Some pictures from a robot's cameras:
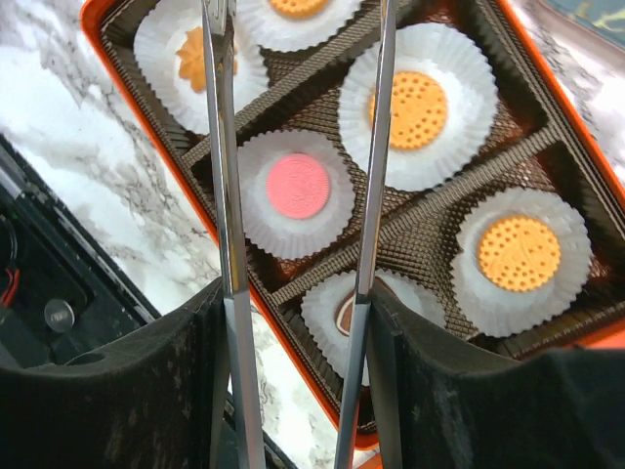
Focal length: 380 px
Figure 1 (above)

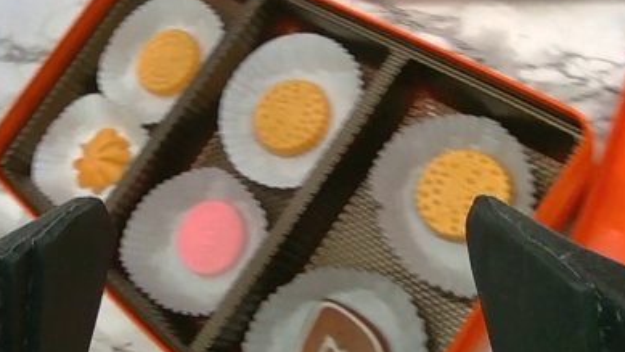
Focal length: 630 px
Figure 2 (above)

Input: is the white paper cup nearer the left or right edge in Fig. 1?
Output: right
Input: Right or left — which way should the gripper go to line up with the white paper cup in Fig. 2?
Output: left
